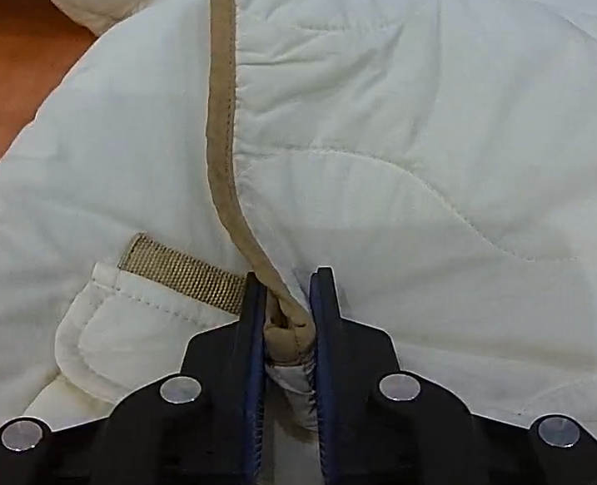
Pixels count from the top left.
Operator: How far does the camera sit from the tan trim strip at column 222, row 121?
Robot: Around 11.8 centimeters.
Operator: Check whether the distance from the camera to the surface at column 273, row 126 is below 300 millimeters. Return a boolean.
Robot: True
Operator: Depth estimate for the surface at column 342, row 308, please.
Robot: It's about 11.3 centimeters away.
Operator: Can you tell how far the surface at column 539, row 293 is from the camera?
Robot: 11.8 centimeters or so.
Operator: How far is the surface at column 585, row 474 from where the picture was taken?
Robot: 5.7 centimeters or so.
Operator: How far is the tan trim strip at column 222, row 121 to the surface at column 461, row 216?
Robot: 6.1 centimeters or so.
